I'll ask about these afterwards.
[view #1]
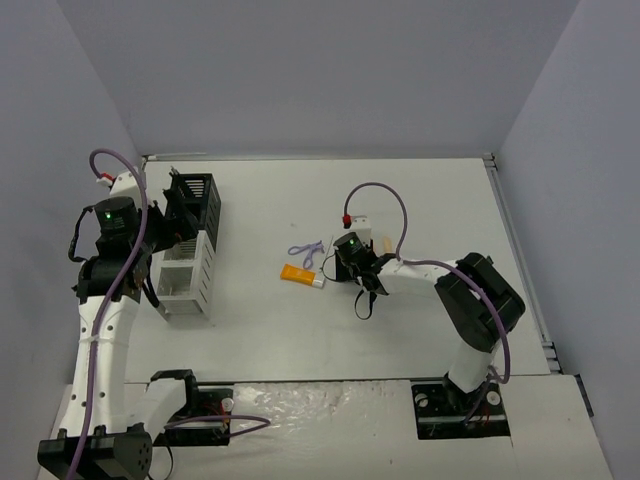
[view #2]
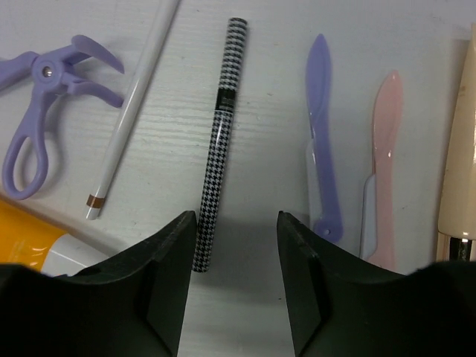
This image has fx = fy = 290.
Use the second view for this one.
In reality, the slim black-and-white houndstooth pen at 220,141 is 1.1cm wide.
